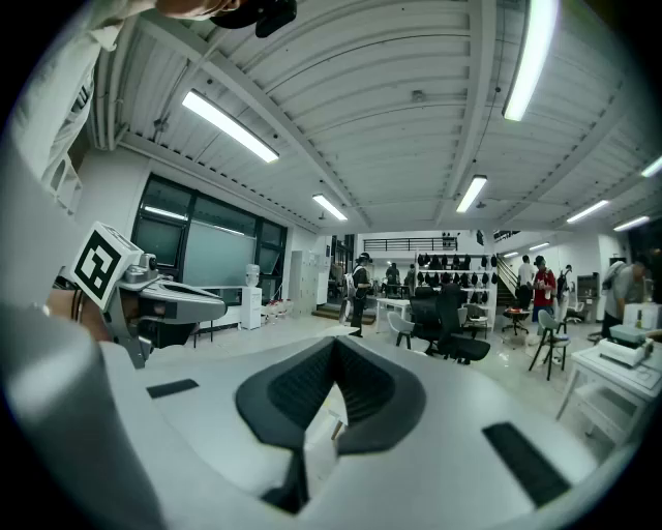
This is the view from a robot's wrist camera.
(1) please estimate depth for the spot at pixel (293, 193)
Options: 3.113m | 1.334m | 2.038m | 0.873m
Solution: 3.113m
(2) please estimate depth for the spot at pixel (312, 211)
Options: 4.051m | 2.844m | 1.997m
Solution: 4.051m
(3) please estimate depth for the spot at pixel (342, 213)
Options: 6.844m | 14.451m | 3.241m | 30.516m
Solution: 3.241m
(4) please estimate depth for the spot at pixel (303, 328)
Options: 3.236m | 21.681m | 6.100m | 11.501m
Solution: 3.236m
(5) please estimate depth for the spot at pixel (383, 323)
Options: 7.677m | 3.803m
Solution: 3.803m
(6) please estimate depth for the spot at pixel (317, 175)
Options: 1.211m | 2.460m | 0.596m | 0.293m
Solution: 2.460m
